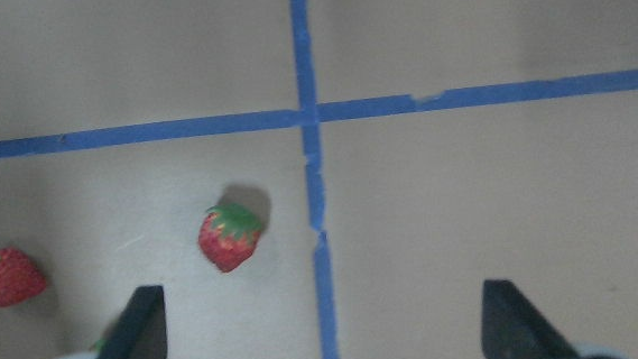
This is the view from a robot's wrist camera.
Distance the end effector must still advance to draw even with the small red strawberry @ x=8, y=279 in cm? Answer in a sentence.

The remaining forward travel before the fingers are even with the small red strawberry @ x=8, y=279 is 10.9 centimeters.

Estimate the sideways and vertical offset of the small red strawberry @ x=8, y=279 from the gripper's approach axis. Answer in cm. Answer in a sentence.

In gripper coordinates, pointing the fingers straight at the small red strawberry @ x=8, y=279 calls for a shift of 15.8 centimeters to the left and 4.5 centimeters down.

